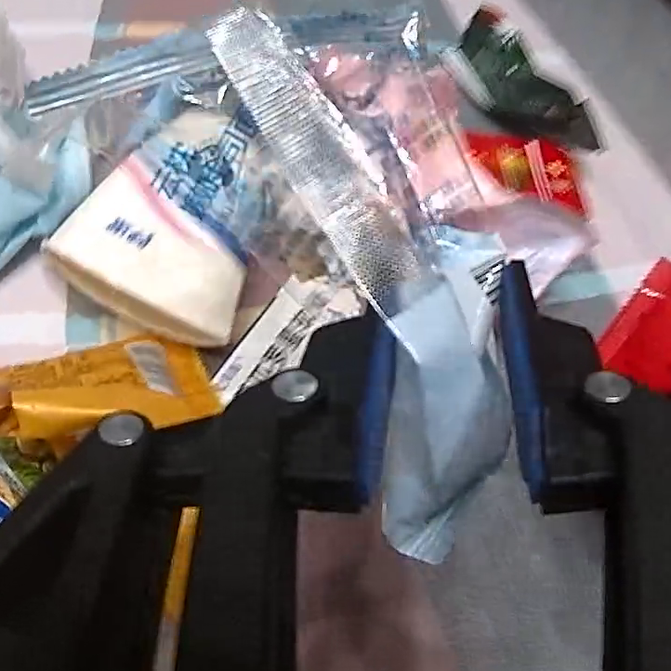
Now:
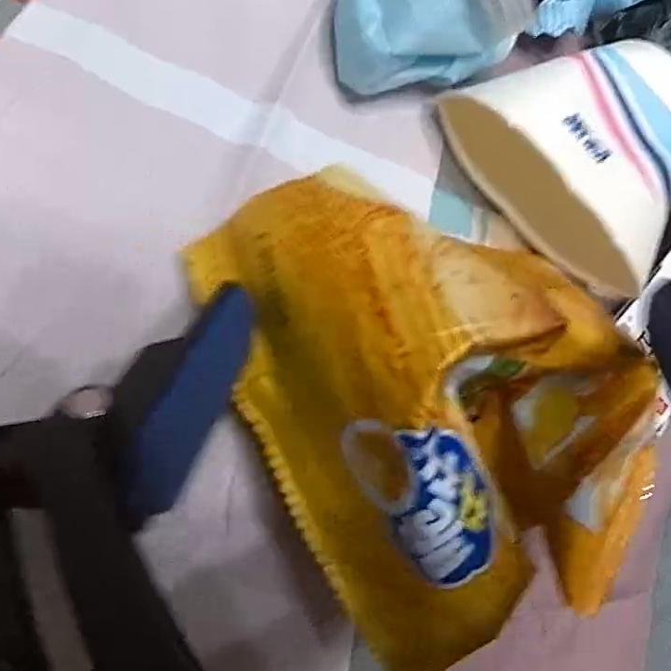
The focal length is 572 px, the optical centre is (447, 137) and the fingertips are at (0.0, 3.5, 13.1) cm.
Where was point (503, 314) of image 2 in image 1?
out of view
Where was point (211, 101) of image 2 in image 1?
out of view
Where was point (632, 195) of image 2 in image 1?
[179, 263]
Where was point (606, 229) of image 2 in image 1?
[151, 303]
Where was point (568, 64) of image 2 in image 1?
[115, 174]
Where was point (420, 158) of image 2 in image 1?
[48, 300]
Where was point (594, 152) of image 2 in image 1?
[137, 242]
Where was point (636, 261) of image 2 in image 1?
[194, 315]
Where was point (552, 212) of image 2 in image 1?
[124, 304]
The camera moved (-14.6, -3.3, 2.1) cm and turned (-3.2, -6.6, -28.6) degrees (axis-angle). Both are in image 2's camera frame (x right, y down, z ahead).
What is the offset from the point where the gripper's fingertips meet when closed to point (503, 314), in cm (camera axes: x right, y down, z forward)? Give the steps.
In image 1: out of view, so can't triangulate
Estimated depth ≈ 9.8 cm
Right of the camera ≈ 1.0 cm
Down from the camera ≈ 3.2 cm
Offset = (right, down, depth) - fingertips = (1.0, 3.2, 9.8) - (0.0, 3.5, 13.1) = (1.0, -0.3, -3.3) cm
Would closing now pinch that exact spot? maybe
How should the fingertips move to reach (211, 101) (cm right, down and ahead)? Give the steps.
In image 1: out of view, so can't triangulate
Estimated depth ≈ 15.6 cm
Right of the camera ≈ -6.8 cm
Down from the camera ≈ -1.0 cm
Offset = (right, down, depth) - fingertips = (-6.8, -1.0, 15.6) - (0.0, 3.5, 13.1) = (-6.8, -4.5, 2.5) cm
Would closing now pinch that exact spot? no
